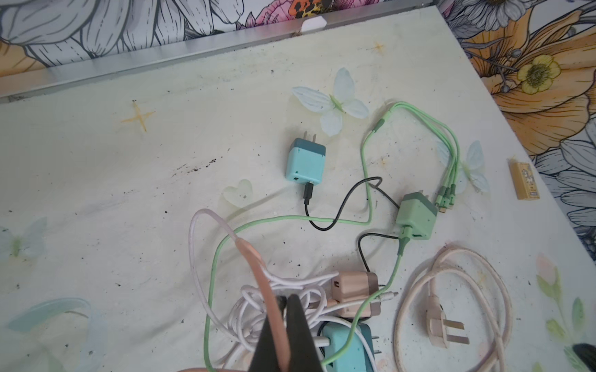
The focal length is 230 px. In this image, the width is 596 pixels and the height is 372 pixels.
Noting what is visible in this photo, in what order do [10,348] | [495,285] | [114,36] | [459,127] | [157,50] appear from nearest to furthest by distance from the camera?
[10,348] < [114,36] < [157,50] < [495,285] < [459,127]

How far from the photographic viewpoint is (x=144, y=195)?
0.757 ft

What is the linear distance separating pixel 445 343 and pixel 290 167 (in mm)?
253

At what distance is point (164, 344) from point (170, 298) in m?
0.04

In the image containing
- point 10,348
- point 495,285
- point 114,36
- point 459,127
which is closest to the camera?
point 10,348

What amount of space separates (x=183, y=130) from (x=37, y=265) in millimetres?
170

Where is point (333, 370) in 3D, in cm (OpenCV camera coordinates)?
(3.4, 16.8, 23.3)

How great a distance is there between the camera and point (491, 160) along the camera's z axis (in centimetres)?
41.9

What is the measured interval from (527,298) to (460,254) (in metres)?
0.13

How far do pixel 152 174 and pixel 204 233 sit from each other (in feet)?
0.27

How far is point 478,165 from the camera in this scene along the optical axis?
40.5cm

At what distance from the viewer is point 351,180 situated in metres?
0.32

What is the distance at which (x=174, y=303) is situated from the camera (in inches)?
8.65

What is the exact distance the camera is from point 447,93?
1.391 ft

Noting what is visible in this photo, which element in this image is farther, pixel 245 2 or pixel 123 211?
pixel 245 2

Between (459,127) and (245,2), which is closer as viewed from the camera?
(245,2)

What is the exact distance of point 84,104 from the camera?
0.23 m

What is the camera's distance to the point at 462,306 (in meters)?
0.33

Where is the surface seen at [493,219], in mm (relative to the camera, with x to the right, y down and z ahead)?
(309, 49, 386)

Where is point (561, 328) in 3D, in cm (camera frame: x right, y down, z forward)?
(39.4, 20.0, 37.8)

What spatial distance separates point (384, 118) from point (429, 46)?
0.22 meters

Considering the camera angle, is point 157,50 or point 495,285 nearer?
point 157,50

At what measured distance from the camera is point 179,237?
233mm
